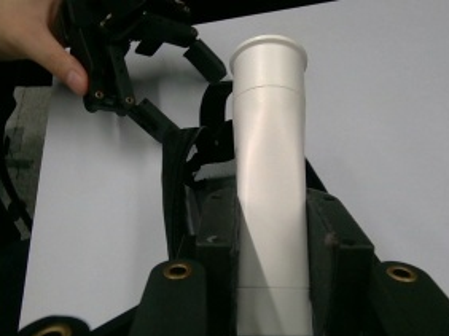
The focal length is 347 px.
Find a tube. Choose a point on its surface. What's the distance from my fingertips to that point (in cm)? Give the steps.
Where the fingertips would meet: at (262, 211), depth ≈ 11.2 cm
Tube: at (269, 160), depth ≈ 9.7 cm
Ahead = object depth − fingertip depth = 9.7 − 11.2 = -1.5 cm
Right of the fingertips ≈ 0.1 cm
Down from the fingertips ≈ -1.5 cm
Straight-line distance = √(ahead² + right² + down²) = √((-1.5)² + 0.1² + (-1.5)²) = 2.1 cm
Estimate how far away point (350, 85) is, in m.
0.320
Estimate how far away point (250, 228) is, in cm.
9.2
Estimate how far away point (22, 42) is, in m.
0.253
